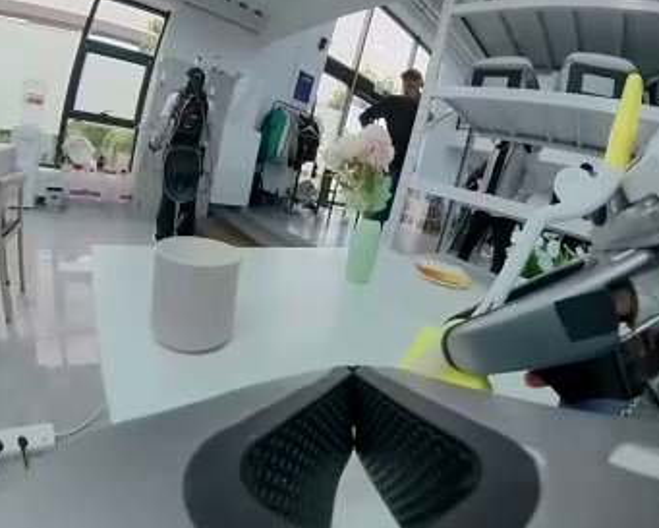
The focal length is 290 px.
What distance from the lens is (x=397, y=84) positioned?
5416 mm

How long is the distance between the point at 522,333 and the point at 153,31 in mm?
4582

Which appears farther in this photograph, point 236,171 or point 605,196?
point 236,171

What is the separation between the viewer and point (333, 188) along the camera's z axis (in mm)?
4883

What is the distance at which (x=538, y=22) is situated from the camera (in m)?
0.799

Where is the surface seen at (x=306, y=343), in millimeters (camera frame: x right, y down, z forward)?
(-27, 92, 335)

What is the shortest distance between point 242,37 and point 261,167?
182.1 centimetres

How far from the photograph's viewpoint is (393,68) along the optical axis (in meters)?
5.225

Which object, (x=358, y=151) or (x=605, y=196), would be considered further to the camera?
(x=358, y=151)

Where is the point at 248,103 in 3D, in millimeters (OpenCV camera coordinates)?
(-1127, -2127, 3505)

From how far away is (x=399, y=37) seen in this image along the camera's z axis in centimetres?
503.3

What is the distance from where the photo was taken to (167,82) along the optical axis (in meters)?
2.643

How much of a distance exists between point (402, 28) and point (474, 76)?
591.4 cm

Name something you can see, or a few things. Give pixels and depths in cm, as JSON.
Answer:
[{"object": "cup", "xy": [196, 293], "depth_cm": 25.1}]

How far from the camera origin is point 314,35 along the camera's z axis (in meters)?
3.749

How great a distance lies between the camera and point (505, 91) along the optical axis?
32.89 inches

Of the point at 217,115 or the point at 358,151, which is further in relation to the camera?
the point at 217,115

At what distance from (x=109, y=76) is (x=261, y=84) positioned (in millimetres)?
1997
